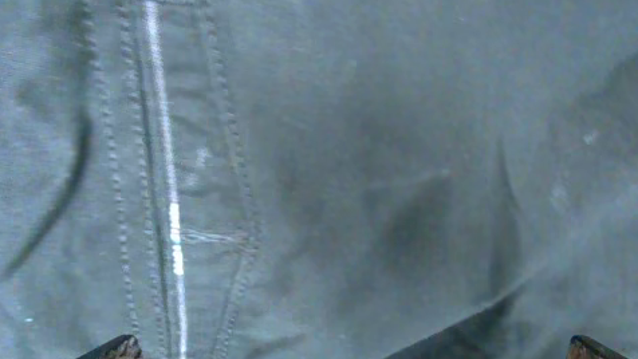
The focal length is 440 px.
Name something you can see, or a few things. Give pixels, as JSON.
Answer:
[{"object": "clothes", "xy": [437, 164]}]

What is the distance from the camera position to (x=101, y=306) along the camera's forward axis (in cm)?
17.8

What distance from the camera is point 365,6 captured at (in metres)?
0.170

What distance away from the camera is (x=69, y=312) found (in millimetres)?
177

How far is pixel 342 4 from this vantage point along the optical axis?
17.0cm
